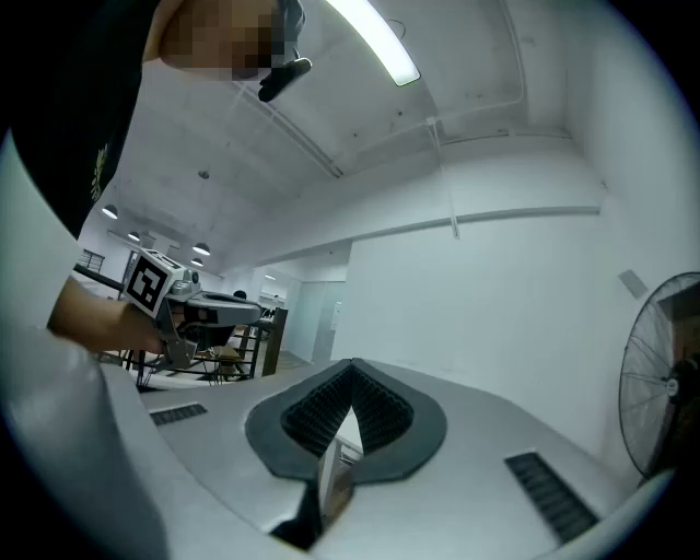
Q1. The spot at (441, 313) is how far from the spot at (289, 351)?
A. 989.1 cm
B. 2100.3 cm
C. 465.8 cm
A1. C.

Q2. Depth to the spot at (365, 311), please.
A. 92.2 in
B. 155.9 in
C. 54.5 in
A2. C.

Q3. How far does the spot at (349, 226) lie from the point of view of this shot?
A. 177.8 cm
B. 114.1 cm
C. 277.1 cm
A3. A.

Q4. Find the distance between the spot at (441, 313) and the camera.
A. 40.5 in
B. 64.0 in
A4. A.

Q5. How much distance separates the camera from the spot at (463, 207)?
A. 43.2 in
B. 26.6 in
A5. A.

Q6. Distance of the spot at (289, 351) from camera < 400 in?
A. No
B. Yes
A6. B.

